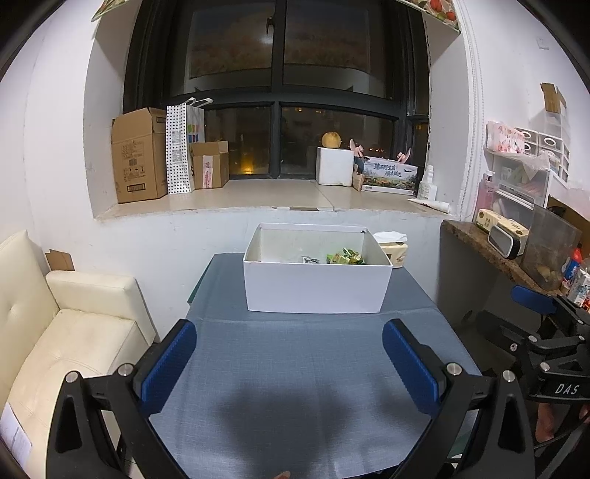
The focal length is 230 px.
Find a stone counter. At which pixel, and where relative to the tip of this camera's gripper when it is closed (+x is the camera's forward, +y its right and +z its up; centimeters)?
(486, 247), offset (40.3, 63.6, 5.6)

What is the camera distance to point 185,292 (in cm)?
80.7

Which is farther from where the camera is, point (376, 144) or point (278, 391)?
point (376, 144)

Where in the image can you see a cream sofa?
(55, 331)

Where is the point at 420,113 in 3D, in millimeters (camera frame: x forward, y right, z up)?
(926, 716, 780)

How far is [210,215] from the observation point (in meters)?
0.68

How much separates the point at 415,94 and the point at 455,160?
0.56 meters

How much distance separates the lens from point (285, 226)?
0.59 meters

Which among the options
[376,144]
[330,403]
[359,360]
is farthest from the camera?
[376,144]

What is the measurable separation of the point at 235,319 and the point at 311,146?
3.367ft

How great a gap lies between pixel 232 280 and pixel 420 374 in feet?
1.73

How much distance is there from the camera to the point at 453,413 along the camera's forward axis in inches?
1.71

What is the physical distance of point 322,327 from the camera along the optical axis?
42.7 centimetres

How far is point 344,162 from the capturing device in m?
0.99

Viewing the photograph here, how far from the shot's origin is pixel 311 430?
242mm

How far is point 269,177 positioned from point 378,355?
41.40 inches

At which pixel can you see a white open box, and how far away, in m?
(313,287), 0.431 m

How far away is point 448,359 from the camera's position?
0.33 m

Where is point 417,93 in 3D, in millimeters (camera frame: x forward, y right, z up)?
(890, 717, 905)

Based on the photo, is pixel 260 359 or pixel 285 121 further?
pixel 285 121

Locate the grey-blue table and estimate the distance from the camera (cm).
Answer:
[295,368], 34.1 cm
